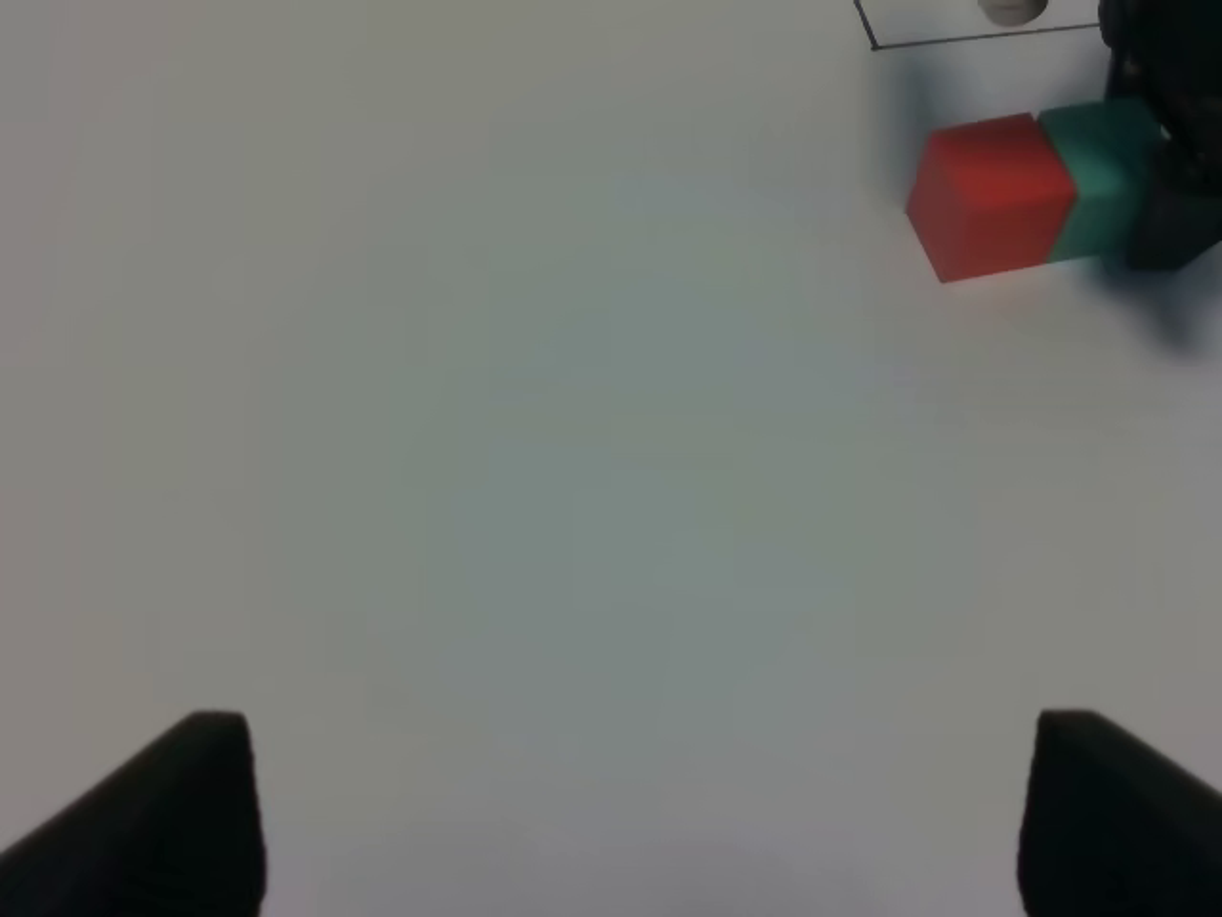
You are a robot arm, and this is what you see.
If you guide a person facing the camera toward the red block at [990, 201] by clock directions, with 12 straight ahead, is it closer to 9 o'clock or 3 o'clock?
9 o'clock
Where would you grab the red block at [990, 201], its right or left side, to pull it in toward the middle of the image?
left
